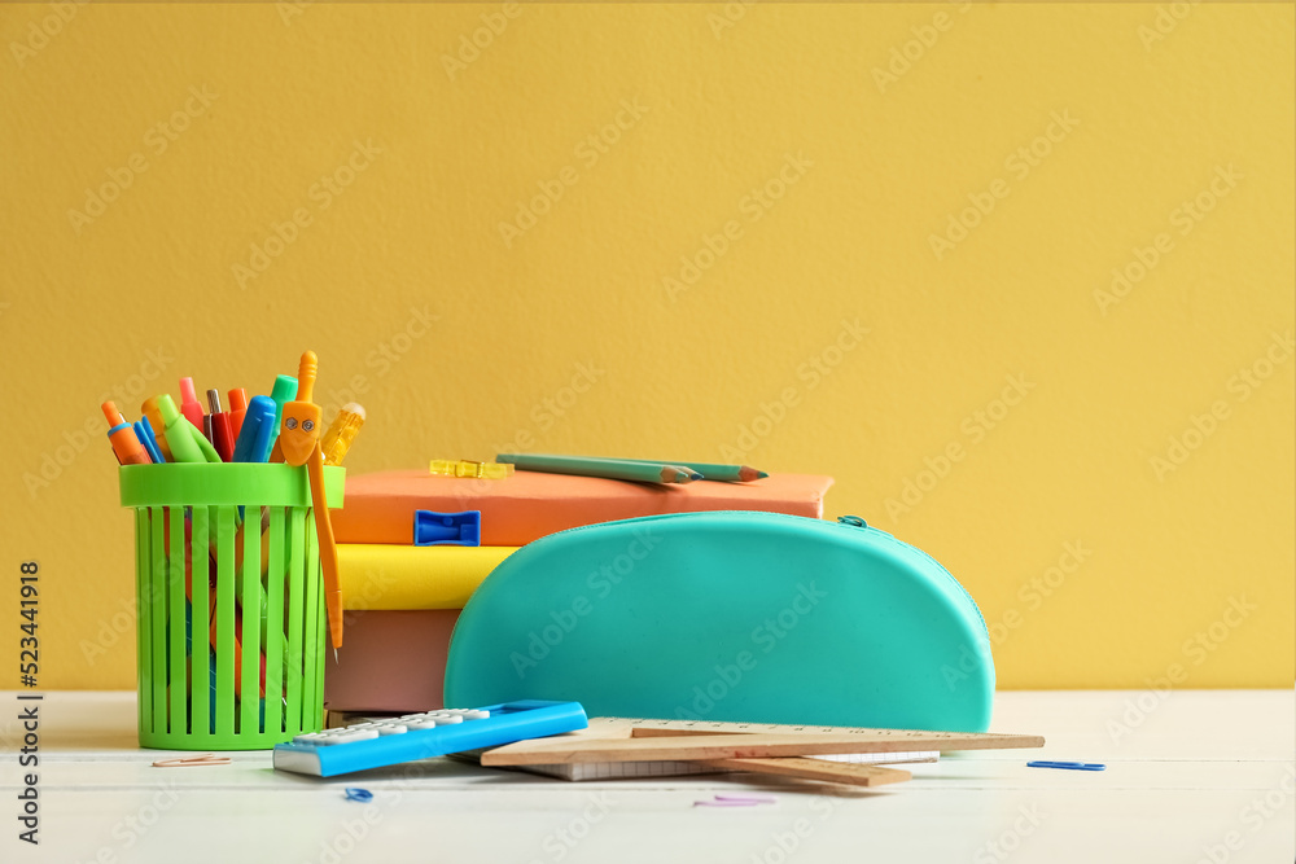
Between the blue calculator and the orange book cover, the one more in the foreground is the blue calculator.
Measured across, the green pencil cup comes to 6.7 cm.
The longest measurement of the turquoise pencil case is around 19.2 cm.
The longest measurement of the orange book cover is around 20.1 cm.
